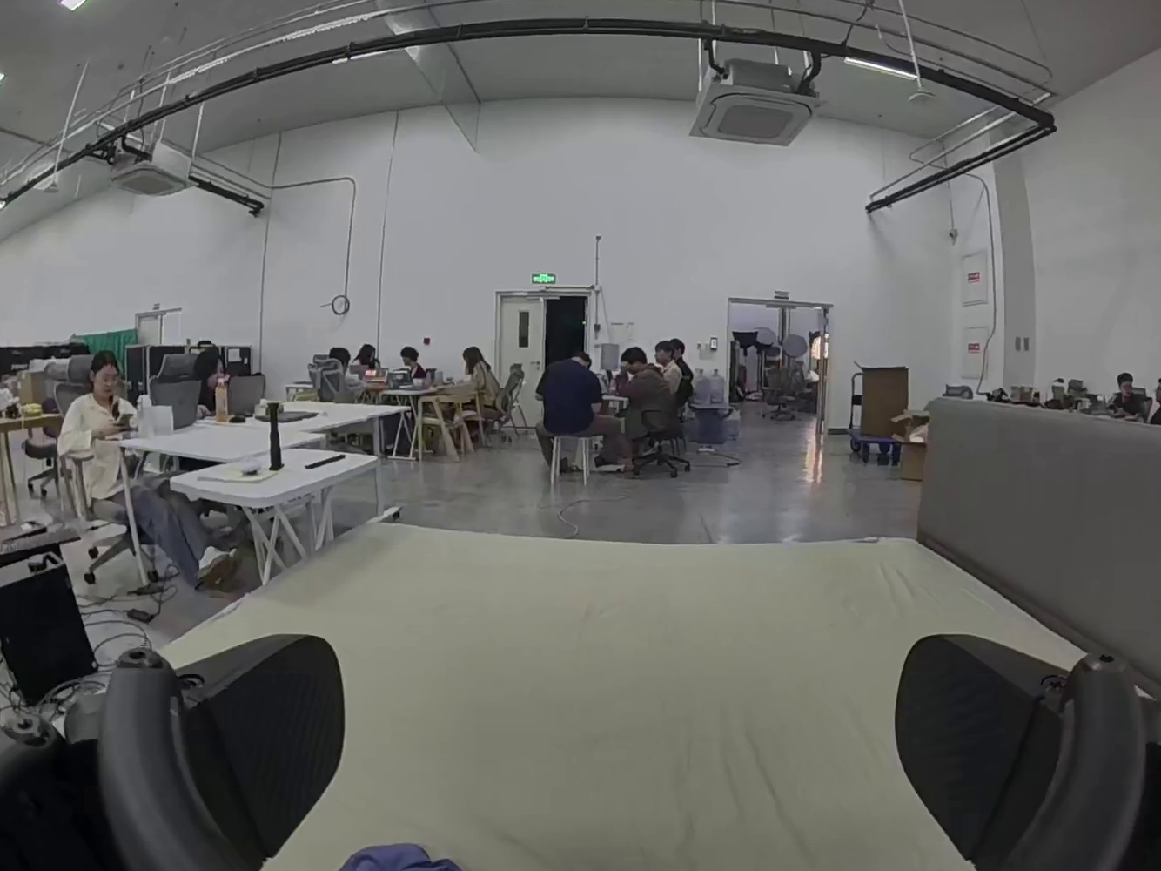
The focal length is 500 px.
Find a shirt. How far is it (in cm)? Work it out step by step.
Pixel: (570, 393)
Endpoints: (550, 431), (583, 365)
Size in the image = sqrt((583 - 550)**2 + (431 - 365)**2) = 74 px
Physical size ~ 62.3 cm
Distance from the camera = focal length * physical size / size in the image = 500 * 62.3 / 74 = 420.9 cm
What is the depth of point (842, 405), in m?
7.456
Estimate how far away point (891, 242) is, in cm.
721.8
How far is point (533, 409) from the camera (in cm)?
731.1
